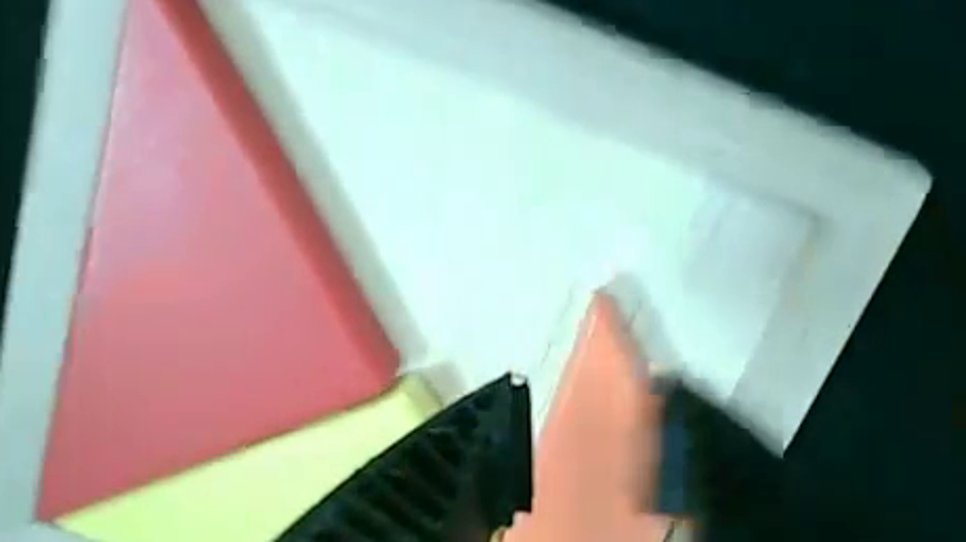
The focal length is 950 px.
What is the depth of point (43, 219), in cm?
14.9
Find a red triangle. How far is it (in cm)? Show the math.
Position in the image: (198, 255)
Edges: (87, 235), (357, 286)
Size in pixels = √((357 − 87)² + (286 − 235)²) = 275 px
Real size ≈ 4.3 cm
Distance from the camera = focal length × real size / size in pixels = 950 × 4.3 / 275 = 14.9 cm
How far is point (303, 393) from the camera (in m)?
0.158
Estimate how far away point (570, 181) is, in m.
0.145
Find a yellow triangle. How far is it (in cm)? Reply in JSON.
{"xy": [282, 471], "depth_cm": 16.4}
